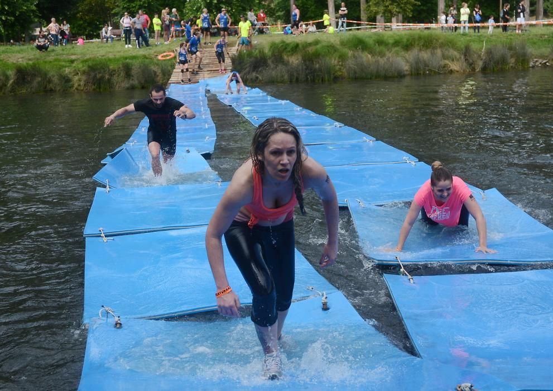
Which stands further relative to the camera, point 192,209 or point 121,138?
point 121,138

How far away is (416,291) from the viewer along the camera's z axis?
202 inches

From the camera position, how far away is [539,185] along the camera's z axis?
28.4 feet

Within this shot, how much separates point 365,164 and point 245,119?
670cm

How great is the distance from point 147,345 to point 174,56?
979 inches

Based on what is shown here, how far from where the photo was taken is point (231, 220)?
11.2 feet

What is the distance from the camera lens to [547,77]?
2398cm

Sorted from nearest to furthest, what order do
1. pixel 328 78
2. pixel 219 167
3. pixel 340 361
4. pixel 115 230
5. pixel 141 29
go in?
pixel 340 361 → pixel 115 230 → pixel 219 167 → pixel 328 78 → pixel 141 29

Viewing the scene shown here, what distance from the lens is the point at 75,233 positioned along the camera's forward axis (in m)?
7.46

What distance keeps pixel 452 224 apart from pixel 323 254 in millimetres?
2847

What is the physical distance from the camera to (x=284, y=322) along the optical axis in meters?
4.45

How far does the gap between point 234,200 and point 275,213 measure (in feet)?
1.03

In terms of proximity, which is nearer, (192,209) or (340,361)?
(340,361)

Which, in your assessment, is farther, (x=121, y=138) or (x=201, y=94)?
(x=201, y=94)

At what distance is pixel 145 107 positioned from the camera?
28.2ft

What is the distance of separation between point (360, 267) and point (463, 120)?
9.87 m

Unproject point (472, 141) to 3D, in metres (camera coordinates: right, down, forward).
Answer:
(3.82, -1.06, 12.23)

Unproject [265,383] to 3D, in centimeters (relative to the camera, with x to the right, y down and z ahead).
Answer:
(-7, 115, 385)

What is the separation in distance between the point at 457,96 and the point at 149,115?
514 inches

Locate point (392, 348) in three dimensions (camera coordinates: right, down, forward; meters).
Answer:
(0.79, 1.05, 4.29)

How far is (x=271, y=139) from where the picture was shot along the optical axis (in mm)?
3252

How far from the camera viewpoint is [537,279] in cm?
523

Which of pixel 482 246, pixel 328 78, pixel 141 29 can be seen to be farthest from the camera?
pixel 141 29
